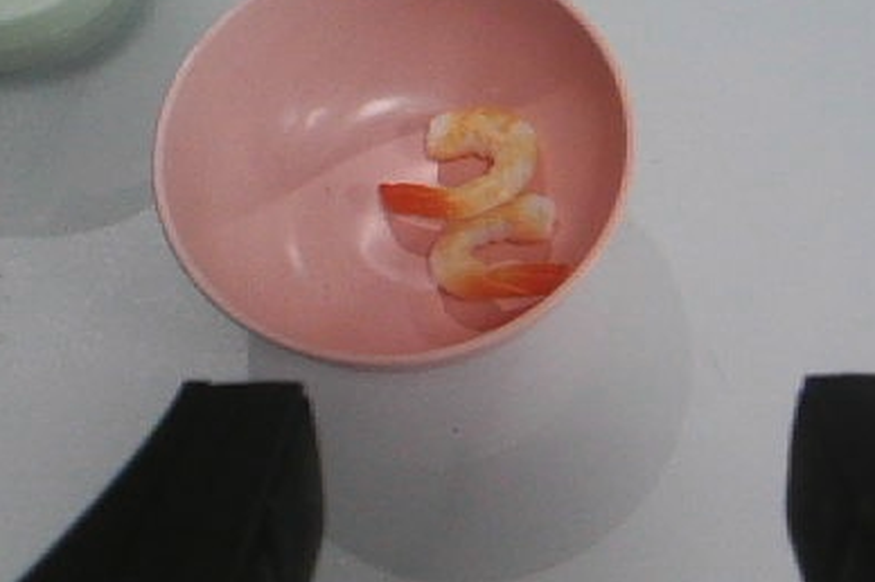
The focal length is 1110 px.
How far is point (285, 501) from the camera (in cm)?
9.5
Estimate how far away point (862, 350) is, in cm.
34.6
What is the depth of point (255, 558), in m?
0.086
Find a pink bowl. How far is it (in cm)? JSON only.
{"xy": [303, 98], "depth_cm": 35.9}
